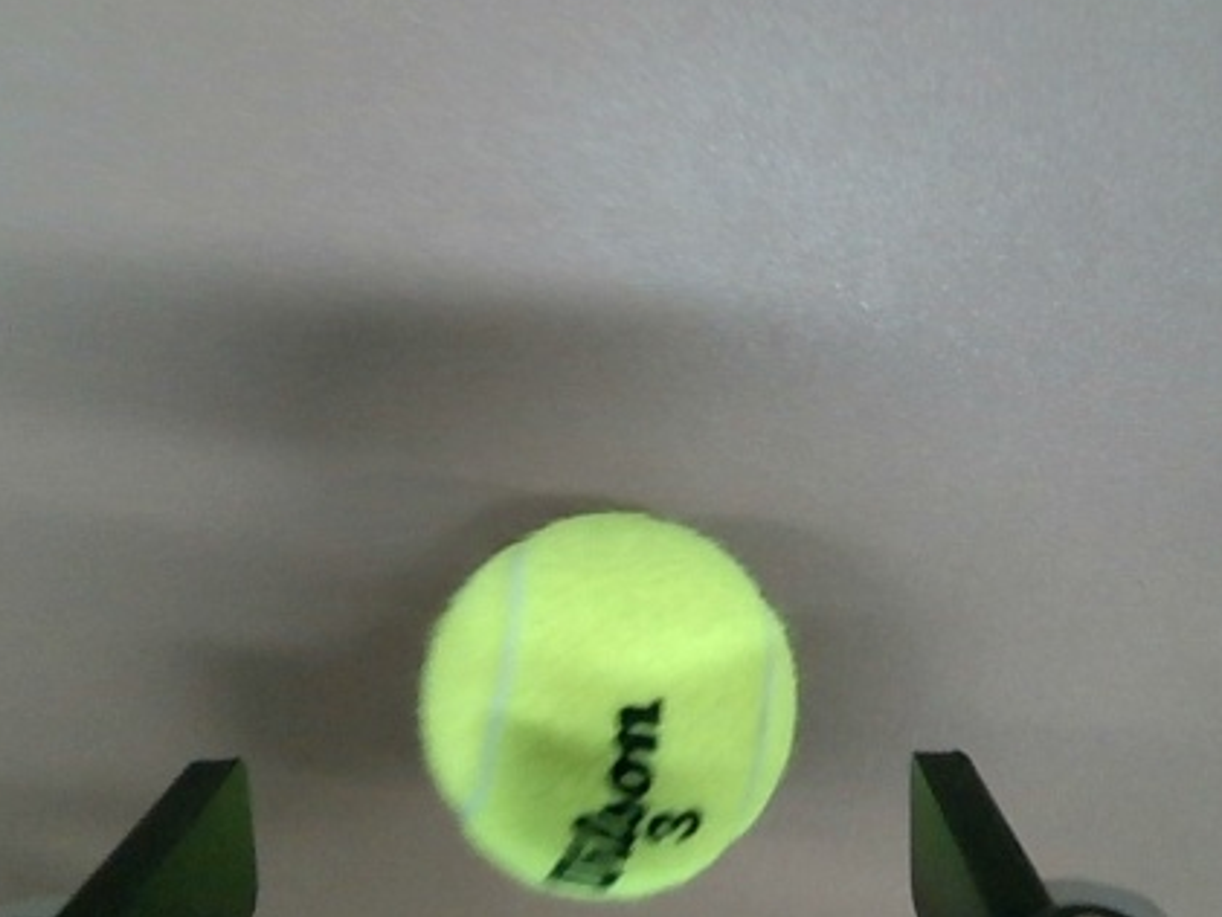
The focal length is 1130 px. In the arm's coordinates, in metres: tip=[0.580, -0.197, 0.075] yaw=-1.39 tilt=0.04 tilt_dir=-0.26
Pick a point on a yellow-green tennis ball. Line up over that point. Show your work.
Yellow-green tennis ball: pixel (608, 692)
Where the gripper would land: (589, 717)
Error right in the picture: about 0.003 m
Error up in the picture: about 0.005 m
Picture right, in the arm's axes = (cos(yaw), sin(yaw)) = (cos(-1.39), sin(-1.39)) = (0.180, -0.984)
Picture up, in the arm's axes = (-sin(yaw), cos(yaw)) = (0.984, 0.180)
Move = error right * picture right + error up * picture up = 0.003 * (0.180, -0.984) + 0.005 * (0.984, 0.180) = (0.005, -0.002) m
Target = tip + move = (0.580, -0.197) + (0.005, -0.002) = (0.585, -0.199) m
Length of the move = sqrt(0.005^2 + (-0.002)^2) = 0.005 m
Already lined up (within 0.02 m)? 0.005 < 0.02, so yes
